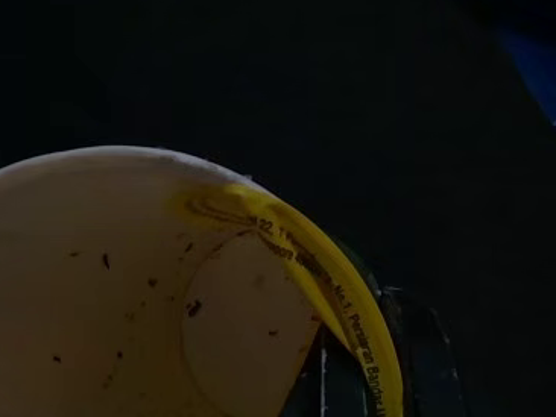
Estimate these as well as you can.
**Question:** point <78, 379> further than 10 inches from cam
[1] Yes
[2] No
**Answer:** 2

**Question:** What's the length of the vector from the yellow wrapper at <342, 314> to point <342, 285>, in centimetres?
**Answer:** 0.4 centimetres.

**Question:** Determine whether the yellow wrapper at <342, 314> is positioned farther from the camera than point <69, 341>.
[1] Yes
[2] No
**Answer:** 2

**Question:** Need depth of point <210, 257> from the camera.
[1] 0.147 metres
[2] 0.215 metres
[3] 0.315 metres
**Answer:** 1

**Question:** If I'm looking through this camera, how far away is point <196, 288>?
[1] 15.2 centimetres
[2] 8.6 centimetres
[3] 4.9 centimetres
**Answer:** 1

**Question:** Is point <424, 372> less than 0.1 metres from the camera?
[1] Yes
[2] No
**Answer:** 1

